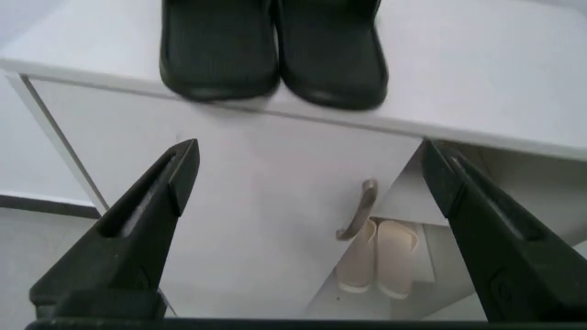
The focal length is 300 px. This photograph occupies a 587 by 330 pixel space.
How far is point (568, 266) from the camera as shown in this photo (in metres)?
0.068

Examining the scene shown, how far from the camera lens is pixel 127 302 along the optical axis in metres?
0.059

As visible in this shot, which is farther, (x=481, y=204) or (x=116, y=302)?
(x=481, y=204)

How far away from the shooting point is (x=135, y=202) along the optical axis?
0.287 feet

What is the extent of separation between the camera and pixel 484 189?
0.298ft

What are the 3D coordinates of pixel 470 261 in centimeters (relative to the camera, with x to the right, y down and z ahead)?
(5.5, 3.0, 9.2)

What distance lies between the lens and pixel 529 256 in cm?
7.0

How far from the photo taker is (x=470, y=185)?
0.304 feet

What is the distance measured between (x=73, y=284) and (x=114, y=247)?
0.037 feet

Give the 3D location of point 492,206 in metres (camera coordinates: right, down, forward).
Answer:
(0.058, 0.012, 0.086)

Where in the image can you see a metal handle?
[364,207]

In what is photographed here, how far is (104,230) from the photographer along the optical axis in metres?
0.077

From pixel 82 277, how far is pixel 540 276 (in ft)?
0.333

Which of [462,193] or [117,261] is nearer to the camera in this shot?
[117,261]

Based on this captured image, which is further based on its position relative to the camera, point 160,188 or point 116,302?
point 160,188

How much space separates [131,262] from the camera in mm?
74
